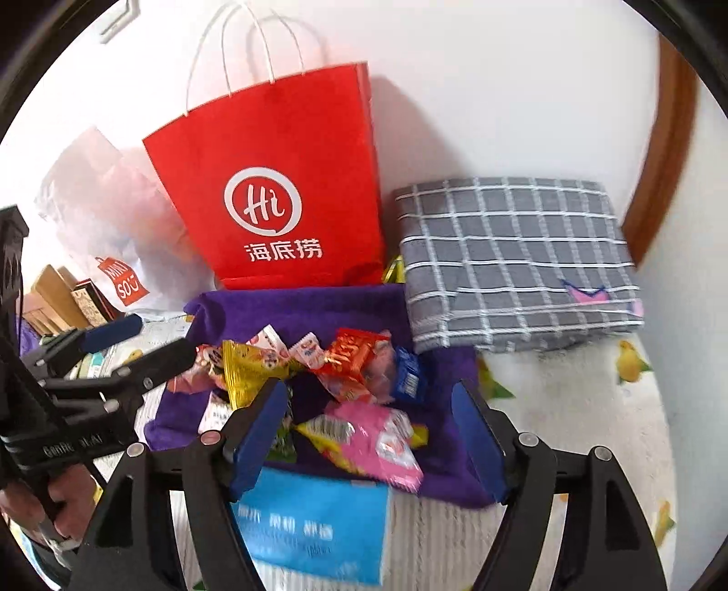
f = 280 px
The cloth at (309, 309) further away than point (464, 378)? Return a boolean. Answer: true
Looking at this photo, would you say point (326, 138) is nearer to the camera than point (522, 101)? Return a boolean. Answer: true
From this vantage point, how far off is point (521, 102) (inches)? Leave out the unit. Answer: 9.6
